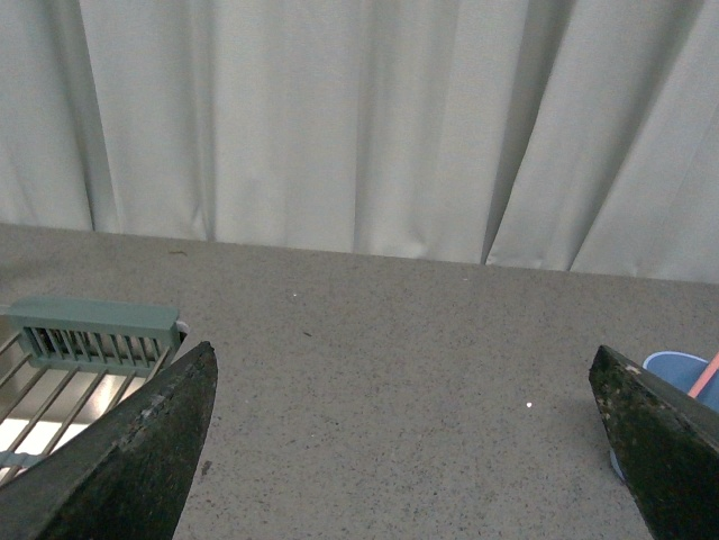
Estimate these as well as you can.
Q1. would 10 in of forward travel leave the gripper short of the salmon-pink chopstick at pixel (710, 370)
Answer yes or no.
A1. No.

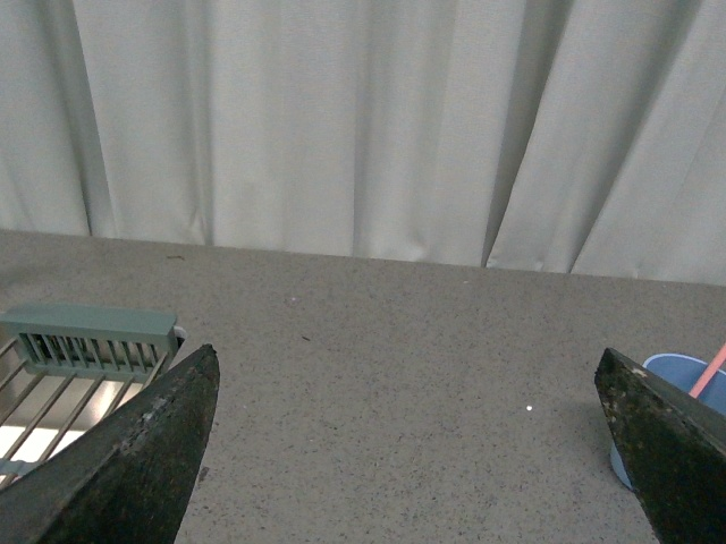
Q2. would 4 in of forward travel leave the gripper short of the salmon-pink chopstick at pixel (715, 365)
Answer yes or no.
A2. Yes.

